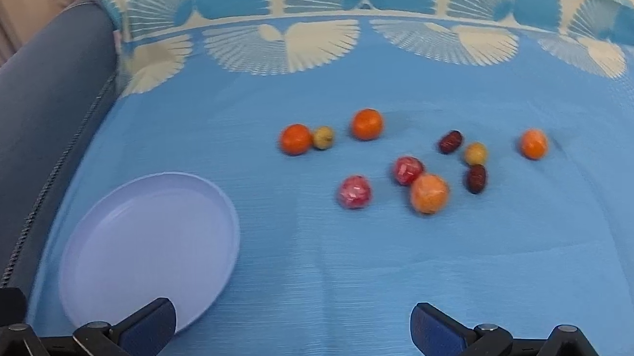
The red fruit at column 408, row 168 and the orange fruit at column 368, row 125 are 8.0 cm apart.
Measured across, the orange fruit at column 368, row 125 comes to 3.9 cm.
